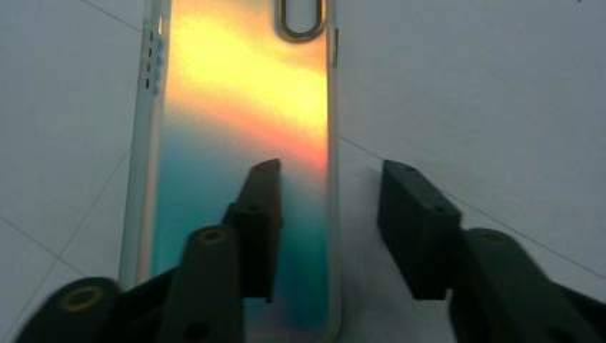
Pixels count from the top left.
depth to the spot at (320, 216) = 11.3cm.
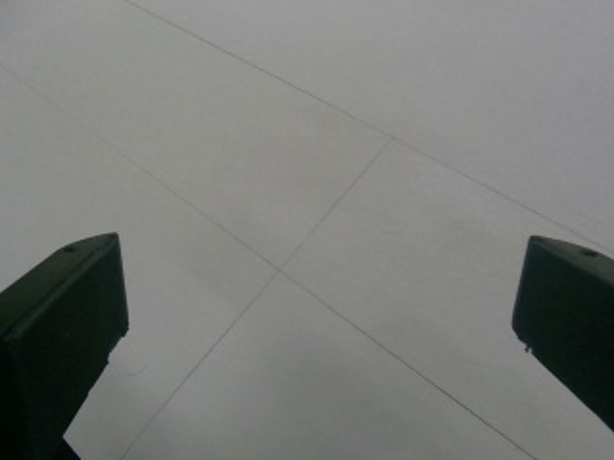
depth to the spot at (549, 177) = 20.7cm.
